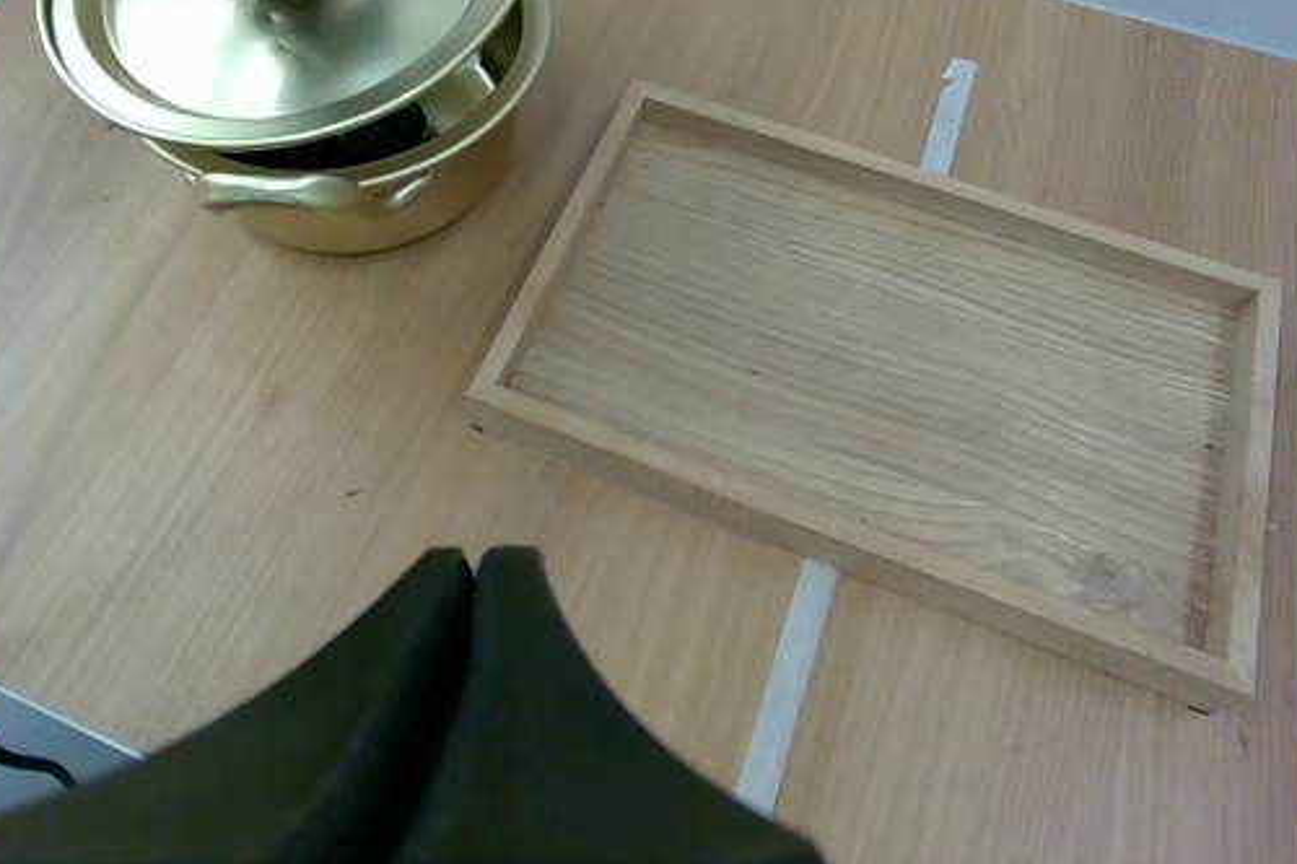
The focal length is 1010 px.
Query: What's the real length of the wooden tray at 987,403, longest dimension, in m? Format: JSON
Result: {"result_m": 0.259}
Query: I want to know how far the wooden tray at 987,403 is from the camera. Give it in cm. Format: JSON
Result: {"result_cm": 36.6}
